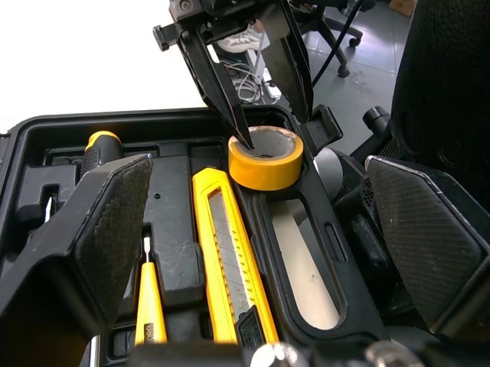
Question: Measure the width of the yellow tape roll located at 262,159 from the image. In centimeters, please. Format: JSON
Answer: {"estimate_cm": 4.9}

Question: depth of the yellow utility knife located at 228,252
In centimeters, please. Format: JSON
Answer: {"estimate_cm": 17.9}

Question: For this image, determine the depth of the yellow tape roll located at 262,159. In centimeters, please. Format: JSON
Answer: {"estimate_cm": 19.6}

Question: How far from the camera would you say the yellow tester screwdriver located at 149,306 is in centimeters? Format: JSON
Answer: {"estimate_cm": 15.2}

